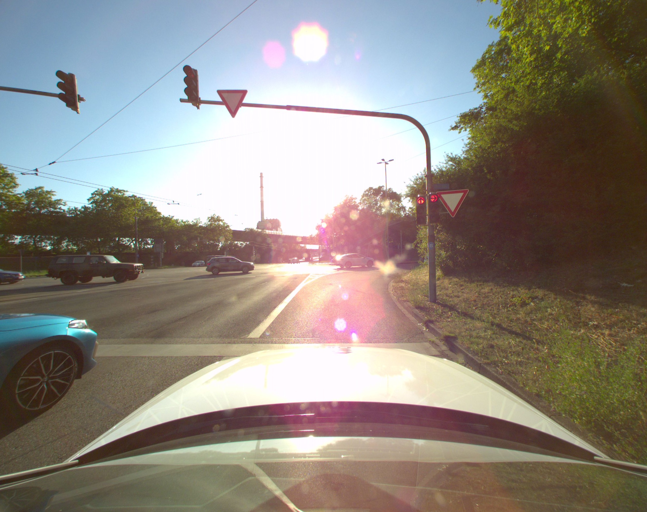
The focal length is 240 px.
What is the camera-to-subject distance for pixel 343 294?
9454 millimetres

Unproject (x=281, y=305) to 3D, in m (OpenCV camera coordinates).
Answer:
(-1.43, 1.55, 7.48)

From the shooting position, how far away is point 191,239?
234ft

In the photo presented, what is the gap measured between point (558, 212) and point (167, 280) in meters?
21.8

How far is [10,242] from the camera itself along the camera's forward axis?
5106 centimetres

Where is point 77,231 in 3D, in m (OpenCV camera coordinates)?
(-54.66, -5.03, 52.70)

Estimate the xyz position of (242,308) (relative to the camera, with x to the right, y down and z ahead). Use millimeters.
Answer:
(-2546, 1571, 7200)

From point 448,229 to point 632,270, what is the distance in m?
5.62

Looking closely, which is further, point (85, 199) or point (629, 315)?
point (85, 199)

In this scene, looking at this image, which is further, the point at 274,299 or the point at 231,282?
the point at 231,282

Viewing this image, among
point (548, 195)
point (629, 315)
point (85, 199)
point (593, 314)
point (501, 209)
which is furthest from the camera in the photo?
point (85, 199)

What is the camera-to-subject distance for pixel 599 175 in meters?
6.61

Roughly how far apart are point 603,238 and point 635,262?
1.29m

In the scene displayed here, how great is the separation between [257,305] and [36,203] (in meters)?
71.2

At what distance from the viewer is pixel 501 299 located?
5.96 metres

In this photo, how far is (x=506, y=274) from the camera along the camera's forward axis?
7414 mm

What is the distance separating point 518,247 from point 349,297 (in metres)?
5.28

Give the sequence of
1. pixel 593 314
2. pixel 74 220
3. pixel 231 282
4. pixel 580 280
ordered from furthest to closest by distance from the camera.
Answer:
pixel 74 220, pixel 231 282, pixel 580 280, pixel 593 314

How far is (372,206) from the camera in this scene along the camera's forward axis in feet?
242

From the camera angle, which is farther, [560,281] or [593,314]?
[560,281]

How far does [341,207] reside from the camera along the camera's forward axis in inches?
3133

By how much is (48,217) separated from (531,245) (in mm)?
78534

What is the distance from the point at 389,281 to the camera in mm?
13788
